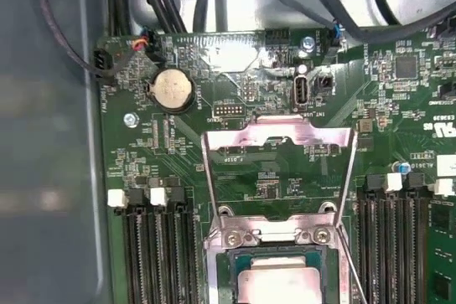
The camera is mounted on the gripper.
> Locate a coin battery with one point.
column 171, row 88
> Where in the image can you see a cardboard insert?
I can't spot any cardboard insert.
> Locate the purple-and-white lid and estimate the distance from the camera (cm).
I'd need a view that shows the purple-and-white lid, and this one doesn't.
